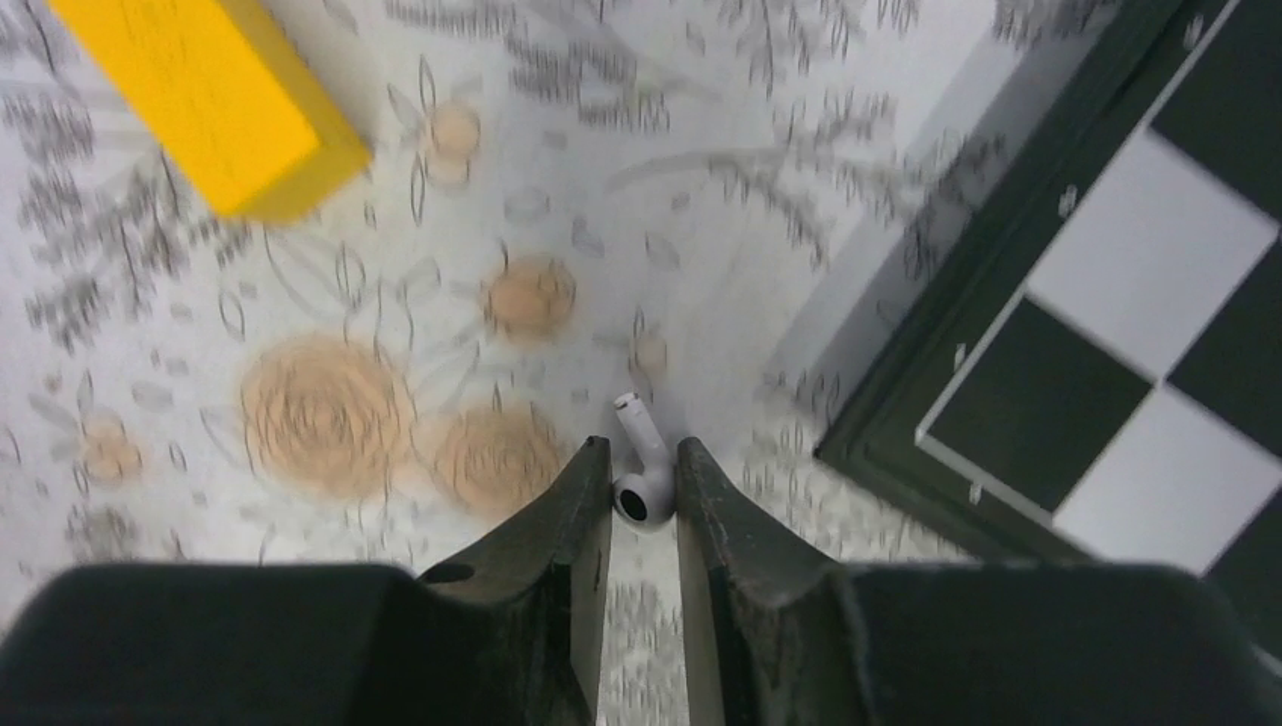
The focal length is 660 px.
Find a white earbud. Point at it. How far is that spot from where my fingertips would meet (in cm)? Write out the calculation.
Where the fingertips would meet: pixel (643, 451), depth ≈ 14.9 cm
White earbud: pixel (643, 490), depth ≈ 14.4 cm
Ahead = object depth - fingertip depth = 14.4 - 14.9 = -0.5 cm
Right of the fingertips ≈ 0.0 cm
Down from the fingertips ≈ 0.8 cm
Distance = √(ahead² + right² + down²) = √((-0.5)² + 0.0² + 0.8²) = 0.9 cm
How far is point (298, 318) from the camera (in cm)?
14.6
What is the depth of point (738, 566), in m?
0.075
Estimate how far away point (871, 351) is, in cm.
15.0
